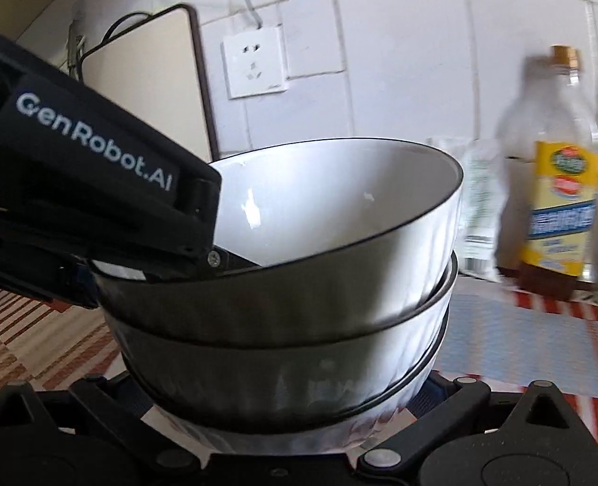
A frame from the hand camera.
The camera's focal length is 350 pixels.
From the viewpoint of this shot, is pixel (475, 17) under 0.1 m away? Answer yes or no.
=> no
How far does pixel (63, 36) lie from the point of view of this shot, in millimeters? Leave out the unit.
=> 533
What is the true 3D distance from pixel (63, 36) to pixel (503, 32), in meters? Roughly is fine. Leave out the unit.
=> 0.80
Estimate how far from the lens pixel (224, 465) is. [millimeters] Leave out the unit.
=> 52
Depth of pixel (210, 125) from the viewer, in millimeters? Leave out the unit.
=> 472
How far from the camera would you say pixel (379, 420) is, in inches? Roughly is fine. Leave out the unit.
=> 3
